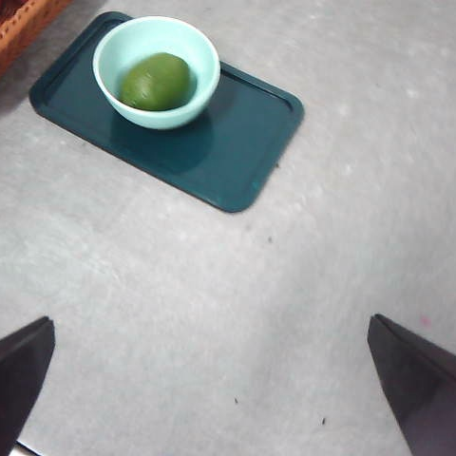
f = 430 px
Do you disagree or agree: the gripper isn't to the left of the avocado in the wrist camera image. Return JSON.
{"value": "agree"}

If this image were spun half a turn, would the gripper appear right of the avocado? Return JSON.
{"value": "no"}

